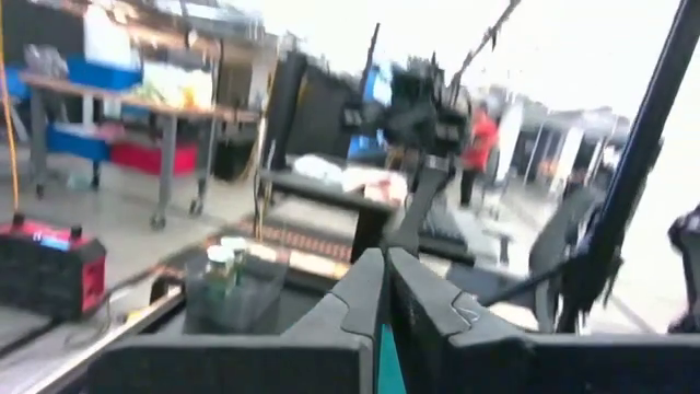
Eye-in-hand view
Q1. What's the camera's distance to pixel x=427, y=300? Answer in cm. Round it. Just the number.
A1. 7

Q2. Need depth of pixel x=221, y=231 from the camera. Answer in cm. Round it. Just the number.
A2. 315

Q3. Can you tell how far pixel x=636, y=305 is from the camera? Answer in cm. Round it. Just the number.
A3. 273

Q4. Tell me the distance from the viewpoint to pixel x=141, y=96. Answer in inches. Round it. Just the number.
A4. 110

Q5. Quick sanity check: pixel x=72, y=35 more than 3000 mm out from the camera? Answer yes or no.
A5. Yes.

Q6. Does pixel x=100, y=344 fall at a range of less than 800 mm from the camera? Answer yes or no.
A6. Yes.

